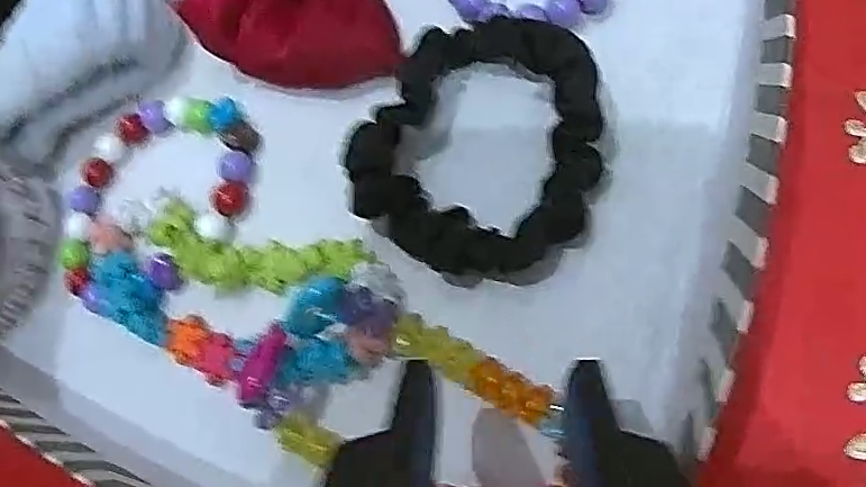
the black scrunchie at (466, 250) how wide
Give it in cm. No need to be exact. 6 cm
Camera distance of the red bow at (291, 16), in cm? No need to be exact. 18 cm
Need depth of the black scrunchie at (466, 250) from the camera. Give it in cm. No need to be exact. 16 cm
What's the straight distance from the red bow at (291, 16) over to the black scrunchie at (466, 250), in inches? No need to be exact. 3 in
